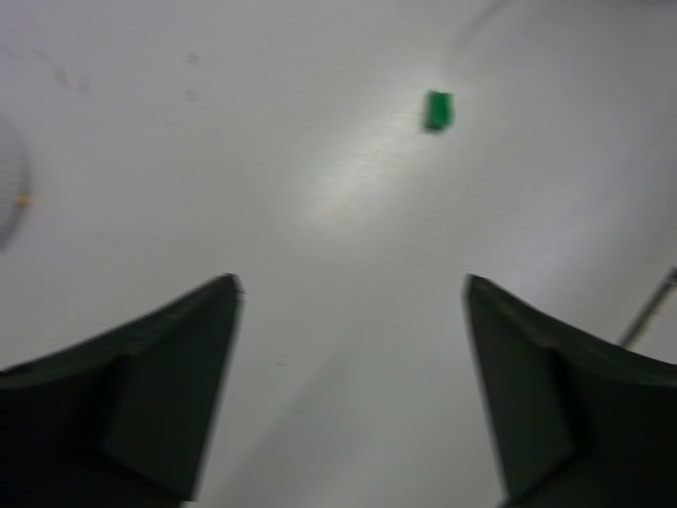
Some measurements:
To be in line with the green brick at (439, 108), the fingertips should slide seven centimetres to the right.
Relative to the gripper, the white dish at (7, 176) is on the left.
